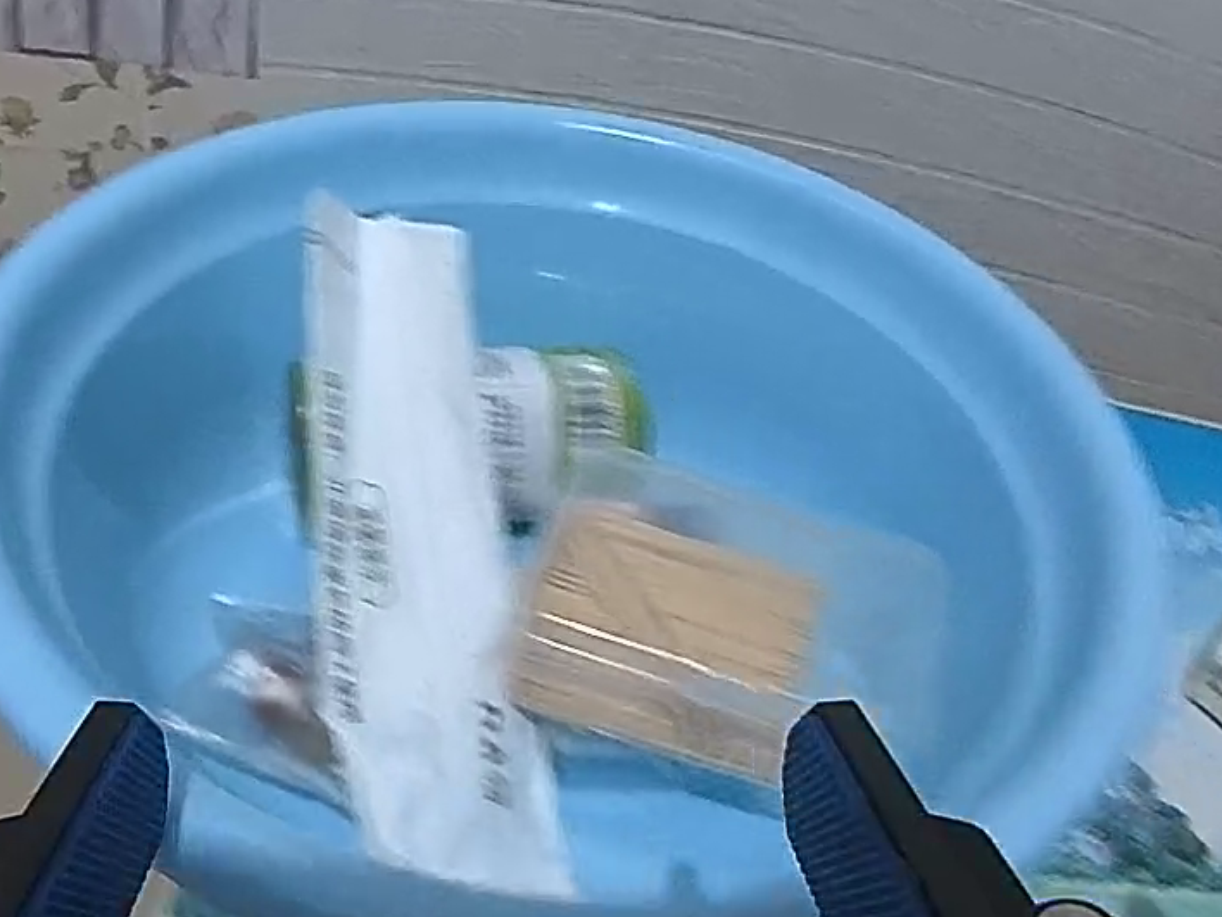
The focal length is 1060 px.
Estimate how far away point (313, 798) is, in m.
0.224
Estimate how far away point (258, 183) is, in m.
0.279
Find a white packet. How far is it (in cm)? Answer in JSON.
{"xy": [415, 596], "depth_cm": 23.6}
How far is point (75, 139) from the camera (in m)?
0.872
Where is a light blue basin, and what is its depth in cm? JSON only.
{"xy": [99, 441], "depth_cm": 23.5}
